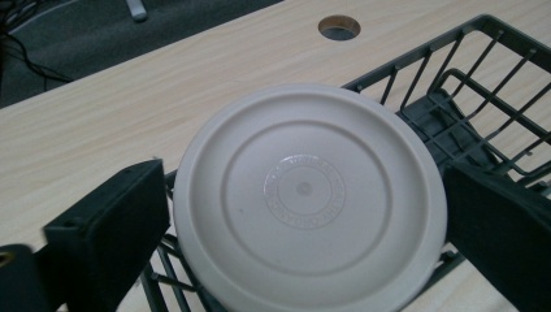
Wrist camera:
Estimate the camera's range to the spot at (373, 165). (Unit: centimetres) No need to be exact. 9
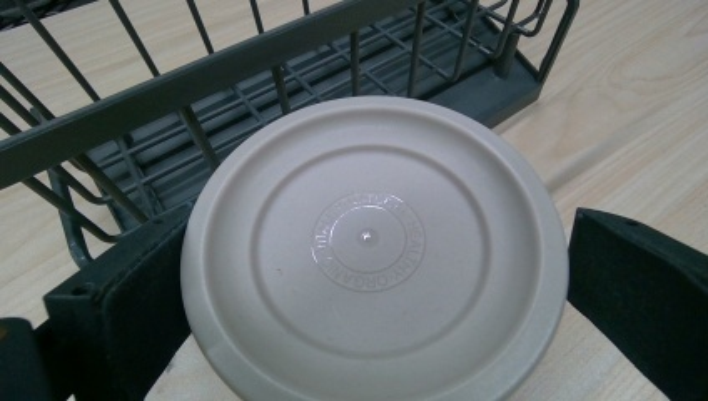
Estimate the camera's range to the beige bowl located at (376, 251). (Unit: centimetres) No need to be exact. 8
